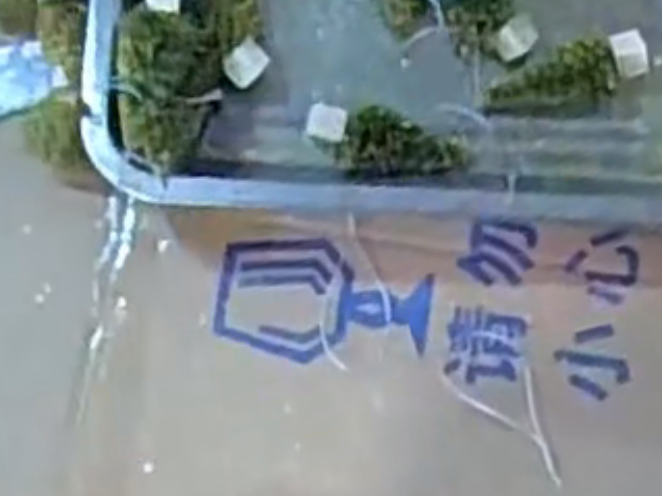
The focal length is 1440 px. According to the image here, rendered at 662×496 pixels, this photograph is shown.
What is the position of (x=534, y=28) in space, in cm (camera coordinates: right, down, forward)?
(9.5, -10.3, 67.3)

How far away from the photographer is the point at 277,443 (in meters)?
0.65

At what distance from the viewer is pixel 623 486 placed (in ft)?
2.10

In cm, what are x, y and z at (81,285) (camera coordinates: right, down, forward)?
(-11.5, 1.8, 67.4)

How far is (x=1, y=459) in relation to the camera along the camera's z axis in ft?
2.18

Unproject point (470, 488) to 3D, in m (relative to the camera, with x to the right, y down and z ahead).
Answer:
(0.063, 0.108, 0.641)

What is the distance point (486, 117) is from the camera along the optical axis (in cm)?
67.1

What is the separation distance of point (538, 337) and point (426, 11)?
6.29 inches

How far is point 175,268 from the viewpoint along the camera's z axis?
0.67 m

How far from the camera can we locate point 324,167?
2.210 feet

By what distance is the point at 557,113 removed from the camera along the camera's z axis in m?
0.67

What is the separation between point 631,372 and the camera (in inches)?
25.60

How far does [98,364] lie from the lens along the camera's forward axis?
2.193 ft
